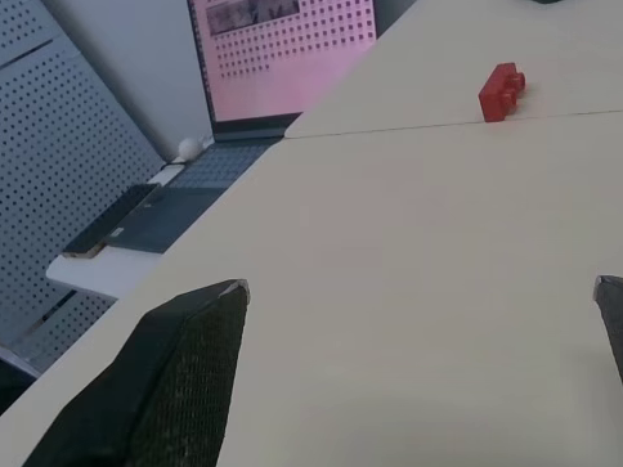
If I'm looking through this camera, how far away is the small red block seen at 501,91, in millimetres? Roughly 289 mm.
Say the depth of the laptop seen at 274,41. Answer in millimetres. Roughly 831 mm.
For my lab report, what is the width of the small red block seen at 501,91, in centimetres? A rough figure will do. Roughly 2 cm.
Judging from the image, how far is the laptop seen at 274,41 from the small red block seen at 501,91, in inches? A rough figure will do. Roughly 25 in.
